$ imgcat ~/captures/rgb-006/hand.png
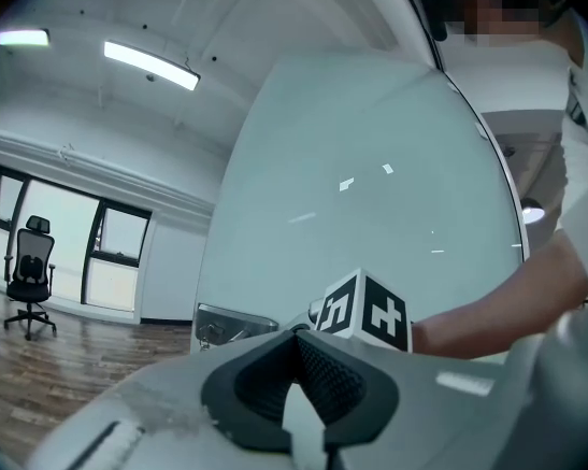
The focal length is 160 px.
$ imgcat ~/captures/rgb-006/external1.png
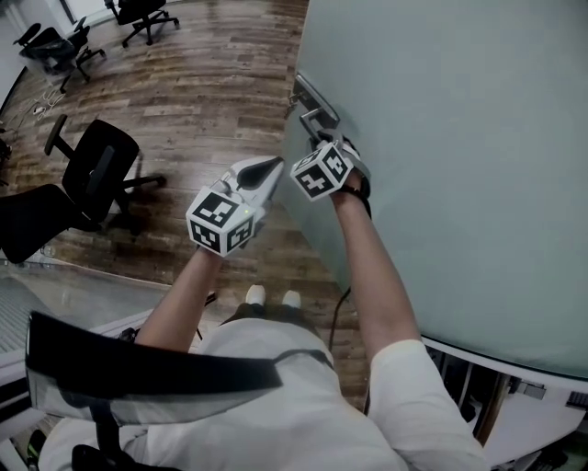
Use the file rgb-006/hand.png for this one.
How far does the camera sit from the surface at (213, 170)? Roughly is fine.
about 2.5 m

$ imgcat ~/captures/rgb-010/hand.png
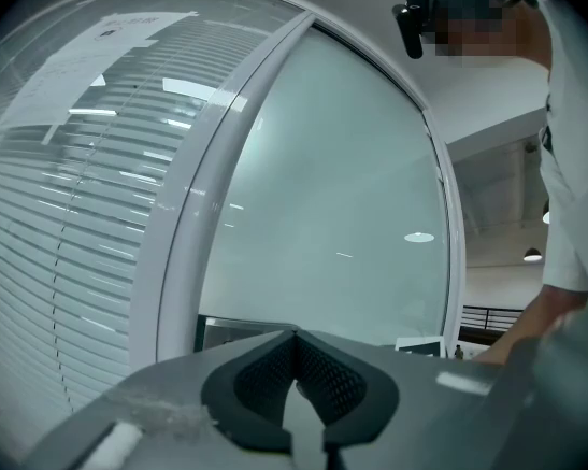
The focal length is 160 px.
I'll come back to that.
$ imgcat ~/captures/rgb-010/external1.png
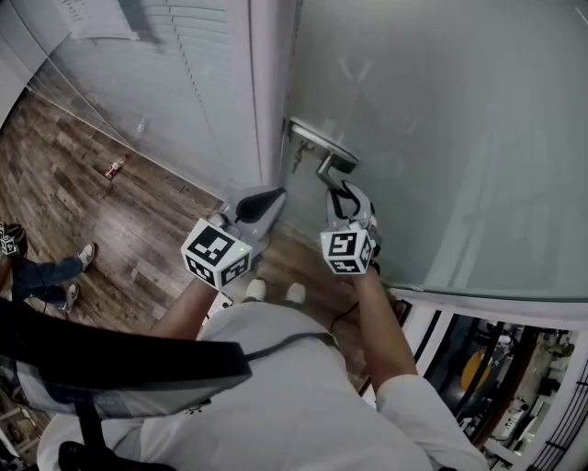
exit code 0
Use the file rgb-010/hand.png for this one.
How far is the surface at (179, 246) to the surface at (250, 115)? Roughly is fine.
about 0.2 m

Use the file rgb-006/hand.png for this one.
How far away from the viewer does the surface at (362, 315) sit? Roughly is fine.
about 0.1 m

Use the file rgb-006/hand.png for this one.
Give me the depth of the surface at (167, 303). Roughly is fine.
about 1.9 m

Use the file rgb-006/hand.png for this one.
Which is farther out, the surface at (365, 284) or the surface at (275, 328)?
the surface at (275, 328)

